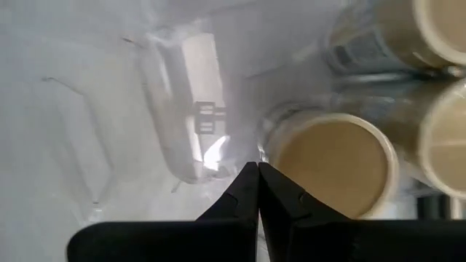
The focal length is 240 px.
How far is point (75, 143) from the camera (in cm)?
23.0
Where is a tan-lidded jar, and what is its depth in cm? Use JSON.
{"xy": [394, 35], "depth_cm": 11.2}
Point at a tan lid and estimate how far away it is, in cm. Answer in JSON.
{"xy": [442, 137], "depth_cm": 10.5}
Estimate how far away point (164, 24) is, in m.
0.21
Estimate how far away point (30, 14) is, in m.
0.21
